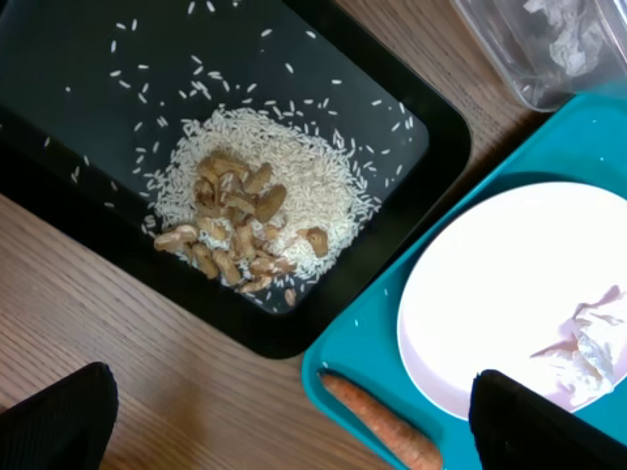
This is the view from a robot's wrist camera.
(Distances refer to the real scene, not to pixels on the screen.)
distance from the spot at x=158, y=178 to the spot at x=472, y=175 ... 0.204 meters
sensor-to-spot at x=162, y=426 distance ... 0.330 meters
the spot at x=521, y=248 observed depth ... 0.296 meters
Distance (the spot at x=579, y=398, the spot at x=625, y=294) ... 0.083 meters
camera range to the spot at x=579, y=398 ... 0.318 meters
the spot at x=625, y=294 camera range ... 0.309 meters
the spot at x=280, y=103 z distance from camera ... 0.259 meters
